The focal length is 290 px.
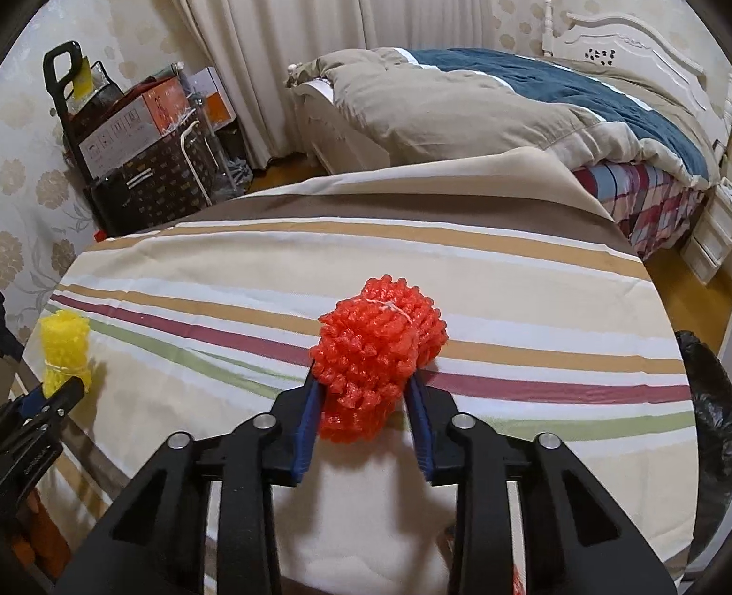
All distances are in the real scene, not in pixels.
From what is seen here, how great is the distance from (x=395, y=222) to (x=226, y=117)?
1.526m

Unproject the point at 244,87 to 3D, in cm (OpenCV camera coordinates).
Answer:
(-69.5, -120.0, 121.9)

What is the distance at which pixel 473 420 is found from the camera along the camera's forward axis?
76 mm

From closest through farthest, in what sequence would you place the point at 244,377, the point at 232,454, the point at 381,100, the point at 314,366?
the point at 232,454 → the point at 314,366 → the point at 244,377 → the point at 381,100

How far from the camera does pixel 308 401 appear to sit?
0.090 m

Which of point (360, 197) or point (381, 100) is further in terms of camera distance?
point (381, 100)

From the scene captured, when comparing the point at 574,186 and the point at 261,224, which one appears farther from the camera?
the point at 261,224

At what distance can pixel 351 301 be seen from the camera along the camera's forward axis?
120 millimetres

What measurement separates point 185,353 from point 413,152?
1.047 feet

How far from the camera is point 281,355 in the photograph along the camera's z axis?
0.162 meters

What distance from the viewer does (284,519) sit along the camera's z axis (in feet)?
0.345

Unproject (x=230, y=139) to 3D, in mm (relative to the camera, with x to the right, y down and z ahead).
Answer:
(-779, -907, 1354)

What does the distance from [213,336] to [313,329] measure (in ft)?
0.239

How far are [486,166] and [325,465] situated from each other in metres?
0.226

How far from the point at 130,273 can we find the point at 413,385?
0.315m

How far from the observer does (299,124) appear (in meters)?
1.371

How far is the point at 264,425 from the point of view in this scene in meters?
0.074

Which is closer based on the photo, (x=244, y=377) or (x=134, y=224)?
(x=244, y=377)

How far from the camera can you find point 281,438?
7.4cm

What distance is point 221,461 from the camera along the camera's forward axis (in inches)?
2.51

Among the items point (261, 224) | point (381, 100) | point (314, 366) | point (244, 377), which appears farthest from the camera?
point (381, 100)

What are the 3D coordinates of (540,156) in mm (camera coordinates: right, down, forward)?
(143, -116, 185)

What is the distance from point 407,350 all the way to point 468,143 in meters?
0.264
